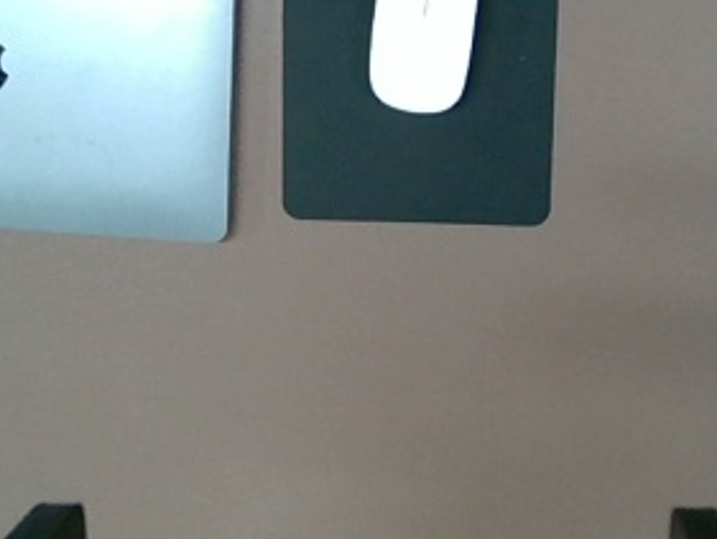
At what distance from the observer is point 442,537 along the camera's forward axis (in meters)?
0.658

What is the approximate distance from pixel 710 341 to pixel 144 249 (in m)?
0.359

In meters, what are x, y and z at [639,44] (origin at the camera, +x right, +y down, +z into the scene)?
(0.167, -0.134, 0.570)

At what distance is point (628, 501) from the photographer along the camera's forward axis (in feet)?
2.100

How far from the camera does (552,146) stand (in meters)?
0.590

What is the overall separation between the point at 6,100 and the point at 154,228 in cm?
11.7

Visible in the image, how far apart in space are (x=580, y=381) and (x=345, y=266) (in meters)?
0.165

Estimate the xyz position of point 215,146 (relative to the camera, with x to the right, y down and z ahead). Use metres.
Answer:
(-0.086, -0.075, 0.605)

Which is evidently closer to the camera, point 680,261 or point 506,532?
point 680,261

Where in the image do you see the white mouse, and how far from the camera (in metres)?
(427, 19), 0.559 metres

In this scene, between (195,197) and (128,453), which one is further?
(128,453)

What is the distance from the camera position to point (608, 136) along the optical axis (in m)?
0.585

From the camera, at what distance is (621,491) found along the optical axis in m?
0.639

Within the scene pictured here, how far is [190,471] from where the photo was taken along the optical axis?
66.3 centimetres

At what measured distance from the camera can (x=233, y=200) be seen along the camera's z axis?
24.29 inches

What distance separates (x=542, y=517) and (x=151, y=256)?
300 mm

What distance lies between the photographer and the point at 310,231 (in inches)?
24.30

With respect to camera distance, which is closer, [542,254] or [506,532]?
[542,254]
